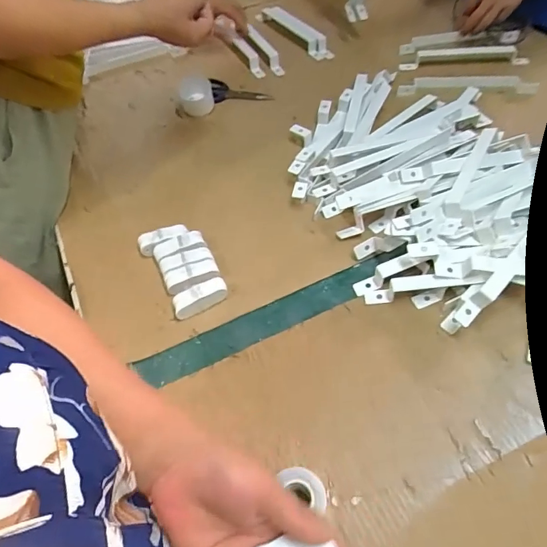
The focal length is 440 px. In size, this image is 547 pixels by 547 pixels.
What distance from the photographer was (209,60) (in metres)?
1.025

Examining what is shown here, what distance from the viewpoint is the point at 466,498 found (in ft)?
1.514

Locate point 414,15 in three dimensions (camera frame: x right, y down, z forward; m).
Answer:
(0.341, -0.623, 1.074)

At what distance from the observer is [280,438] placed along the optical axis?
509mm

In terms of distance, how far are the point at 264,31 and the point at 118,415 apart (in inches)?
40.89

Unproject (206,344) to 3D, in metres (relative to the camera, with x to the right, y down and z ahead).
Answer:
(-0.090, 0.096, 0.597)

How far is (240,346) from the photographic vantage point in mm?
595

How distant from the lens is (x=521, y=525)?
1.462ft

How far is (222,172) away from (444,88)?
48.2 centimetres

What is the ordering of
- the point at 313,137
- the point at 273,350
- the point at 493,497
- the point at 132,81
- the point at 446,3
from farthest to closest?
the point at 446,3 → the point at 132,81 → the point at 313,137 → the point at 273,350 → the point at 493,497

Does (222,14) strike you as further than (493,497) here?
Yes

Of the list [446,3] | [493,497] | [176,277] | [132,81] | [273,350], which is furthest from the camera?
[446,3]

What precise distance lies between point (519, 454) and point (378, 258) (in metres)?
0.299

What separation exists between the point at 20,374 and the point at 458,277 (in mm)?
521

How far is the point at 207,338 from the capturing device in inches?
23.69

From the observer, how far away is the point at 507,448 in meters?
0.490

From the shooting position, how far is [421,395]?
0.537m

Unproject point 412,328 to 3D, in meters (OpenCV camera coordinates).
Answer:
(0.184, 0.073, 0.590)

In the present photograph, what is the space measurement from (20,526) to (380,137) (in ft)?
2.454

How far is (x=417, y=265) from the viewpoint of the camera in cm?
61.6

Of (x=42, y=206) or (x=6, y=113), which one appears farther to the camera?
(x=42, y=206)

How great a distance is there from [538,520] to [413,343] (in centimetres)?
22.2

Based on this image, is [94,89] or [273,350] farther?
[94,89]
